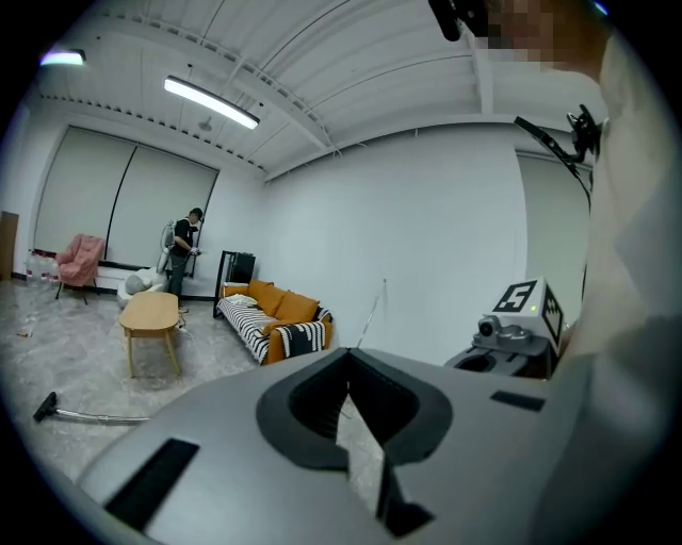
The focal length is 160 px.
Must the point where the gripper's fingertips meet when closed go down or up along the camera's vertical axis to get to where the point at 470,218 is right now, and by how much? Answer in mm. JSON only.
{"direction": "up", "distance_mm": 476}

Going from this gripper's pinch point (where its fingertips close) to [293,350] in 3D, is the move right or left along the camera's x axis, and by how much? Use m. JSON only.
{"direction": "left", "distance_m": 0.405}

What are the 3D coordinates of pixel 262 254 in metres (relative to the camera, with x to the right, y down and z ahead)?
(-1.497, -0.310, 2.794)

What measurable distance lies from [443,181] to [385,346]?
157.6cm

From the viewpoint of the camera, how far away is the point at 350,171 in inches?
71.95

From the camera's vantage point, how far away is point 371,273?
152.0 centimetres

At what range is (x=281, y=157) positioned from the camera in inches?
97.71

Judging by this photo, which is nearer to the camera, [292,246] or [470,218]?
[470,218]

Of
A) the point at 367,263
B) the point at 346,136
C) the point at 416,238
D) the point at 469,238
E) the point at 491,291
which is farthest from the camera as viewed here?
the point at 346,136

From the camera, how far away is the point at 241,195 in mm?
2803

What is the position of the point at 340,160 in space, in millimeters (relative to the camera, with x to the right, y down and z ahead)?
(-46, -1530, 1956)

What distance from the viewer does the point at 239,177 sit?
2694 millimetres

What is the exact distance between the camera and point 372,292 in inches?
58.63

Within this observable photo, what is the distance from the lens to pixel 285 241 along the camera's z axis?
2418 mm

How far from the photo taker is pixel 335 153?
2.010m

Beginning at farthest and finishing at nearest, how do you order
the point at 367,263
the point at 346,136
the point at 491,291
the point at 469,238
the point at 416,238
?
the point at 346,136
the point at 367,263
the point at 416,238
the point at 469,238
the point at 491,291

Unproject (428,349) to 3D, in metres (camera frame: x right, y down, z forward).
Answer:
(0.683, 0.629, 1.139)

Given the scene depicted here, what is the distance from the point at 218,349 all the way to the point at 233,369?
0.395 metres

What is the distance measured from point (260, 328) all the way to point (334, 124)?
8.304 feet

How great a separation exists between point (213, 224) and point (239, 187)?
90.5 centimetres

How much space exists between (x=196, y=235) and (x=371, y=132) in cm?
326.2

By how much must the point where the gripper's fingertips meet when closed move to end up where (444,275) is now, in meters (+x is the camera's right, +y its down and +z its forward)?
(0.783, -0.026, 1.037)

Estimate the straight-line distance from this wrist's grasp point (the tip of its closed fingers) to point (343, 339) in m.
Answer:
1.631

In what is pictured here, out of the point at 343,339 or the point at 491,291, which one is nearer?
the point at 491,291

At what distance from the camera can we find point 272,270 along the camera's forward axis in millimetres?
2531

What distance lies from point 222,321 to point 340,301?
183.0cm

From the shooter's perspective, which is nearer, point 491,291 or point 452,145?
point 491,291
